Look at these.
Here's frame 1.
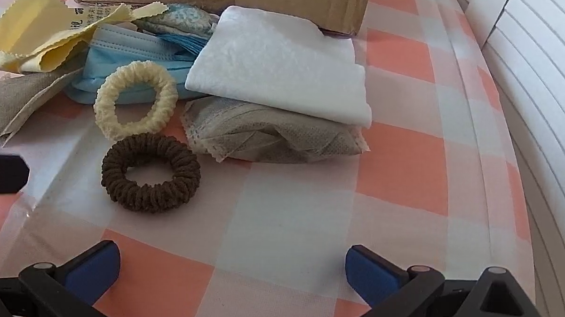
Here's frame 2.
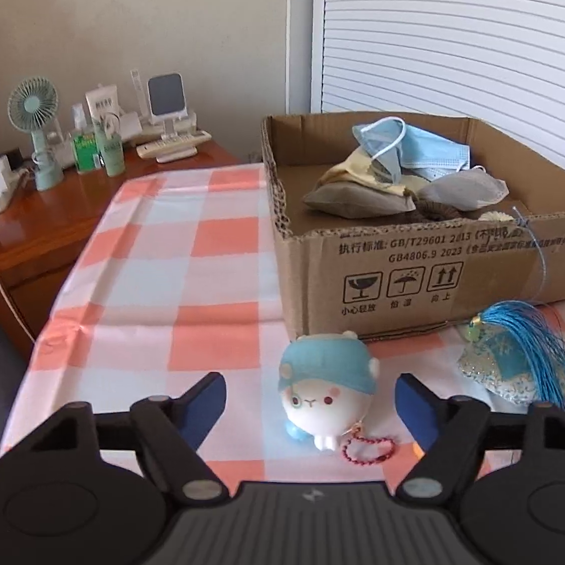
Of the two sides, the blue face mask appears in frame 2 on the right.
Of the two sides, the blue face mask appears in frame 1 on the left.
